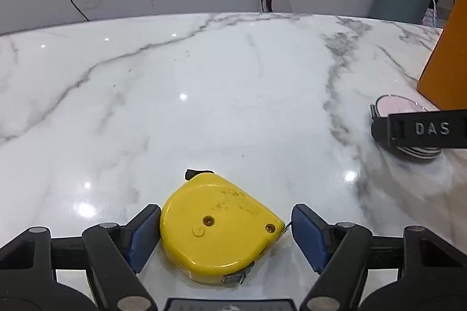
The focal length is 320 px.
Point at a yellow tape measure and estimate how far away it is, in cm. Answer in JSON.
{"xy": [218, 228], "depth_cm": 13.2}
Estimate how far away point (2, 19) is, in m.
1.018
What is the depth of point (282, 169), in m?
0.206
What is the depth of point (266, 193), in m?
0.191
